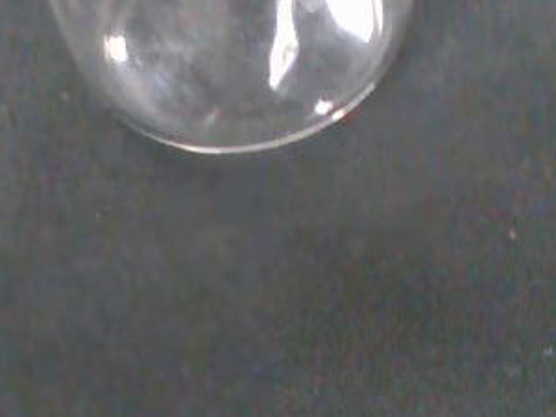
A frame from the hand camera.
<question>Compute the depth of the spot at column 93, row 399 in camera coordinates. No need to be exact.</question>
<answer>About 7 inches.</answer>
<question>How far is the spot at column 228, row 91 from me, looking through this camera? No need to be exact.</question>
<answer>About 7 inches.</answer>
<question>Would you say the spot at column 54, row 227 sits under 10 inches away from the camera?</question>
<answer>Yes.</answer>
<question>How far into the scene is the spot at column 514, row 309, counting from the camera? No need to be exact.</question>
<answer>About 7 inches.</answer>
<question>How far back from the lens is the spot at column 409, row 28? No need to be exact.</question>
<answer>About 8 inches.</answer>
<question>Give me the range from the camera to the spot at column 481, row 4. No need to be exact.</question>
<answer>About 8 inches.</answer>
<question>If I'm looking through this camera, how far away is the spot at column 342, row 95? No need to be exact.</question>
<answer>About 8 inches.</answer>
